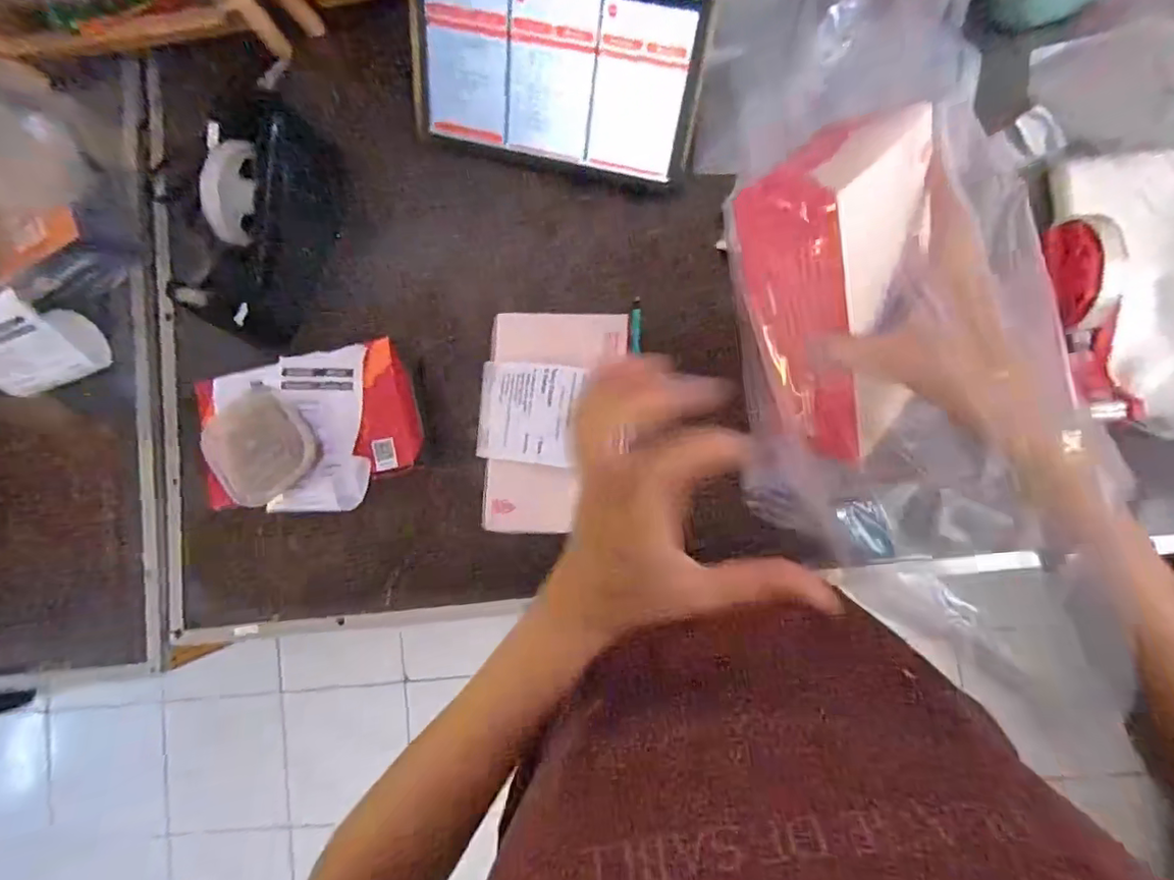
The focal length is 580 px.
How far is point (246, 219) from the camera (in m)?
0.48
